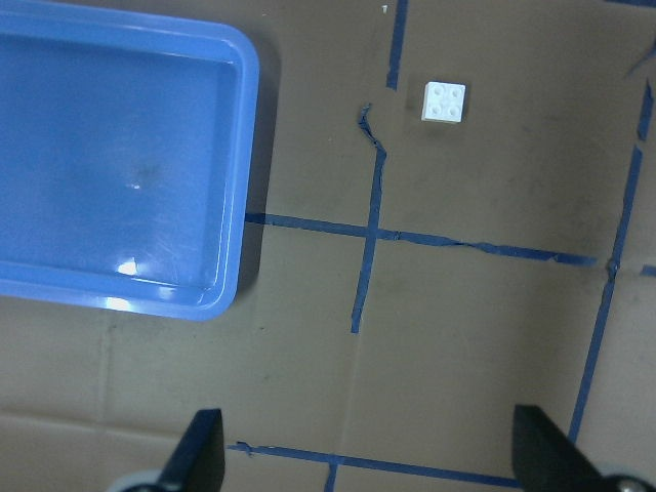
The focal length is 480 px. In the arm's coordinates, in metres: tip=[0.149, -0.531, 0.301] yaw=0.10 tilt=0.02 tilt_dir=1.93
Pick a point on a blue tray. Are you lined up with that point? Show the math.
Blue tray: pixel (128, 108)
Spot straight below the gripper: (345, 277)
Gap right in the image ≈ -0.197 m
Gap up in the image ≈ 0.166 m
Image right, in the arm's axes = (cos(yaw), sin(yaw)) = (cos(0.10), sin(0.10)) = (0.995, 0.100)
Image up, in the arm's axes = (-sin(yaw), cos(yaw)) = (-0.100, 0.995)
Move = gap right × image right + gap up × image up = -0.197 × (0.995, 0.100) + 0.166 × (-0.100, 0.995) = (-0.213, 0.145) m
New position = tip + move = (0.149, -0.531) + (-0.213, 0.145) = (-0.064, -0.386) m
Distance to move = √((-0.213)² + 0.145²) = 0.258 m
Lined up (within 0.02 m)? 0.258 ≥ 0.02, so no
